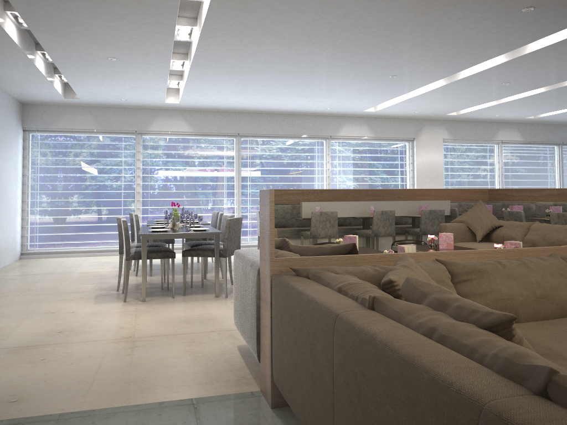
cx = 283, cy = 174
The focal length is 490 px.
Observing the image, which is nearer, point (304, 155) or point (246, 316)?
point (246, 316)

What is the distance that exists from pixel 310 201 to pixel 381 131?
7.51 metres

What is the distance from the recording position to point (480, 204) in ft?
8.50

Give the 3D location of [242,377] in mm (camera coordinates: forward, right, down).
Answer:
(2642, -223, 1097)

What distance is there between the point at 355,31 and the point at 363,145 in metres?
5.22

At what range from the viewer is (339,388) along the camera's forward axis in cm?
141

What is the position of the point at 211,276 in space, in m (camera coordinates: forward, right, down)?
(5.99, -0.88, 1.25)

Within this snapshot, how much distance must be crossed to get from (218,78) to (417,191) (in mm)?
4316

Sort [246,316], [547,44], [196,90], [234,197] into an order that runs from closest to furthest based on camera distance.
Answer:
1. [246,316]
2. [547,44]
3. [196,90]
4. [234,197]

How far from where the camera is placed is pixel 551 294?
225cm

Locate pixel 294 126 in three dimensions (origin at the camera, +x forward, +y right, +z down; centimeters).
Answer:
(912, 21, -89)

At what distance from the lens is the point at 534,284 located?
2.25 metres

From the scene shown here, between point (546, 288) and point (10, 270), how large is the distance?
6540 mm

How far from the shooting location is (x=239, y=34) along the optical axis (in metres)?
4.61

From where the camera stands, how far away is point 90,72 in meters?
5.96

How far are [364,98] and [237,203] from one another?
2.95 meters

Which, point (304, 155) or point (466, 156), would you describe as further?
point (466, 156)

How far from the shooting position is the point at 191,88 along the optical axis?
6881 mm

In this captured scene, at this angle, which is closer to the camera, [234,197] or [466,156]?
[234,197]

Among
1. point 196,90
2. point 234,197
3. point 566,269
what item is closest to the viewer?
point 566,269

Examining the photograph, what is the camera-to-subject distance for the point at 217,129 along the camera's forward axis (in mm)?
8736

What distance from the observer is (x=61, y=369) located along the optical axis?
9.12 ft

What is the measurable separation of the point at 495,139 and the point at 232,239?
24.4 feet
